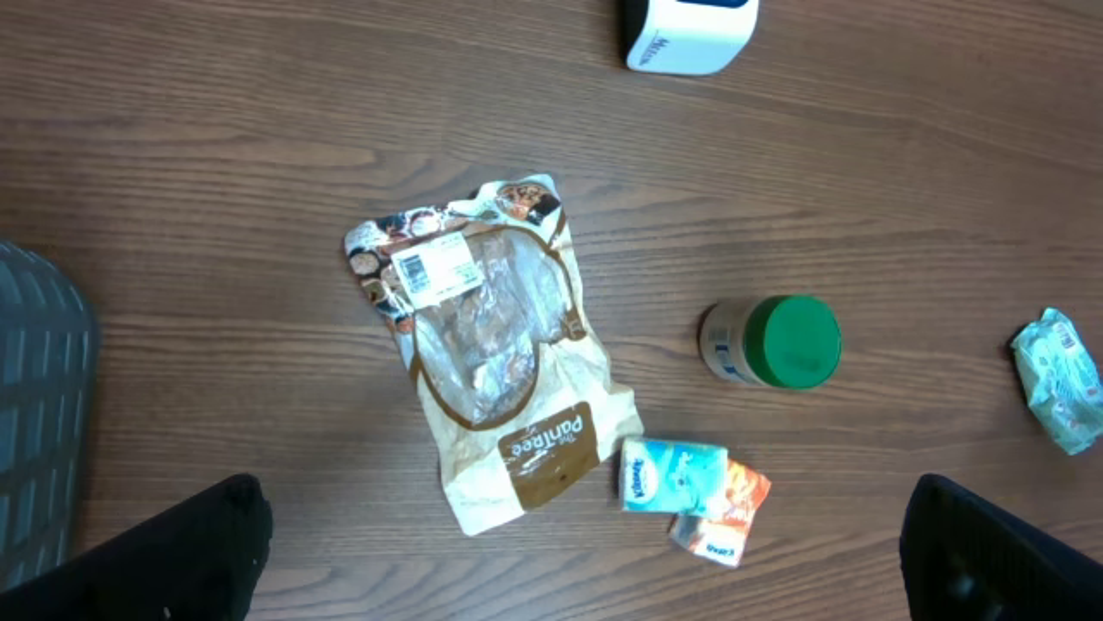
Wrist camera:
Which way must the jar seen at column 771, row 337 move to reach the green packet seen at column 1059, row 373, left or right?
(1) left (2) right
(2)
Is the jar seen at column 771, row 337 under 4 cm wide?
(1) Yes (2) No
(2)
